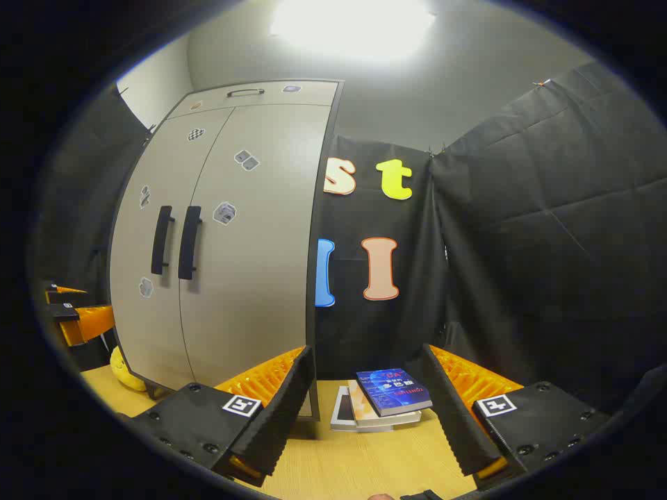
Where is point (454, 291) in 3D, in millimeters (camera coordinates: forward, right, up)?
(755, 464, -183)

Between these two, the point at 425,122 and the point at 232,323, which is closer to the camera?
the point at 232,323

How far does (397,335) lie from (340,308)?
0.288 m

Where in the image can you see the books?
(381,402)

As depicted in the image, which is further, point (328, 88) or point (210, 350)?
point (328, 88)

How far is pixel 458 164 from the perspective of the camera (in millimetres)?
744

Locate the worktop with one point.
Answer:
(367,472)

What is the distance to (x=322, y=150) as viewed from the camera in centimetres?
41.3

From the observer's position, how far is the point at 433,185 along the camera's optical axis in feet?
3.020

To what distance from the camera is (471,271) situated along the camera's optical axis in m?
0.674

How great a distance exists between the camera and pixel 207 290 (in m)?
0.364

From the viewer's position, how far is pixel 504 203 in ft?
1.742

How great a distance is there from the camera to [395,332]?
34.50 inches

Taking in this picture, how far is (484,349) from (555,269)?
1.313 feet

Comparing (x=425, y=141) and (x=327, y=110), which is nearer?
(x=327, y=110)

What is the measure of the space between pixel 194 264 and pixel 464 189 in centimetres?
88.2

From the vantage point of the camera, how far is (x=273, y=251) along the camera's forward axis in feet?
1.261

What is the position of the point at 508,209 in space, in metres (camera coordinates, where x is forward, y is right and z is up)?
(0.517, 0.525, 0.149)

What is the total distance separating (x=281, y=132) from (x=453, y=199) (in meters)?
0.696
